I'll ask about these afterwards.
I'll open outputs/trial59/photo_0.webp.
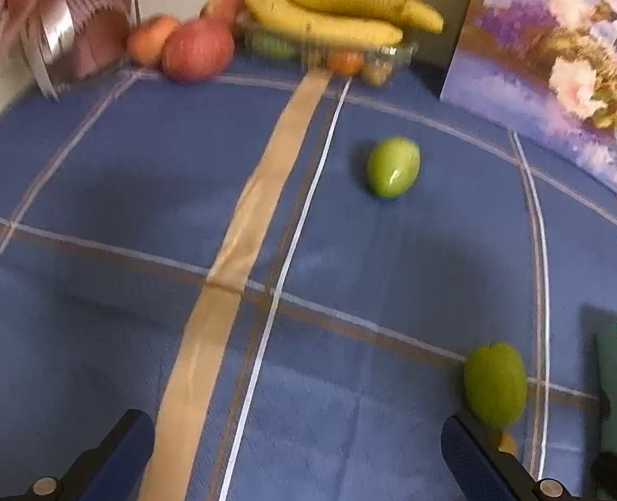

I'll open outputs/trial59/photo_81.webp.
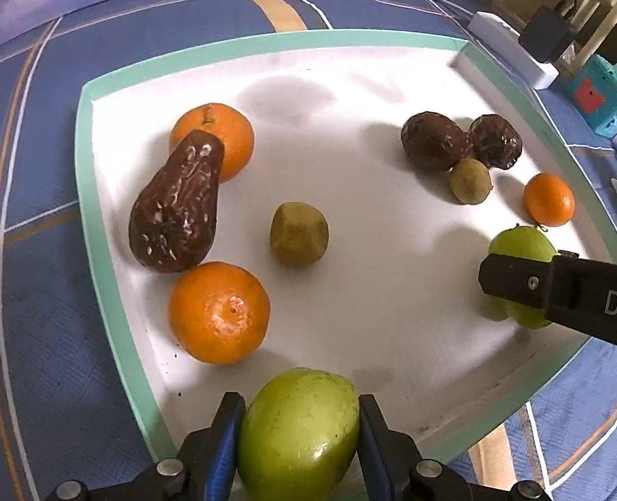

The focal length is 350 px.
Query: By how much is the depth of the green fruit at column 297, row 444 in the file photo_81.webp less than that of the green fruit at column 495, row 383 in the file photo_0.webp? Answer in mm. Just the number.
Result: 73
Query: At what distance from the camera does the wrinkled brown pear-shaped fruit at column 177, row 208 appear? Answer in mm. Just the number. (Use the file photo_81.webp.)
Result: 113
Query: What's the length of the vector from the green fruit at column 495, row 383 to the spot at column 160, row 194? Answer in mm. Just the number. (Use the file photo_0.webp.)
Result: 247
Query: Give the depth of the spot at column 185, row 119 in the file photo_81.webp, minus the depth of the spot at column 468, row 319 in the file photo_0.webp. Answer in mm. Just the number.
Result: -69
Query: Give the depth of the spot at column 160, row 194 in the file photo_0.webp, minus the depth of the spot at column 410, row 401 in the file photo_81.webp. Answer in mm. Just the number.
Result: 104
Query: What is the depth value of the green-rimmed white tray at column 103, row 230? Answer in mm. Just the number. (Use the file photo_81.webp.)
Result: 120
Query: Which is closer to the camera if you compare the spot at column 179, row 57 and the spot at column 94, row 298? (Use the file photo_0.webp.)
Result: spot at column 94, row 298
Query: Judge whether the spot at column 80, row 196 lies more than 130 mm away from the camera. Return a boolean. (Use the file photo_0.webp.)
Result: true
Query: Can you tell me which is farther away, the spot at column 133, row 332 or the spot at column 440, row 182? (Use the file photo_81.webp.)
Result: spot at column 440, row 182
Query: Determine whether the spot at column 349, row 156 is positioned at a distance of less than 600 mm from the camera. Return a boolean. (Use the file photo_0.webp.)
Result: true
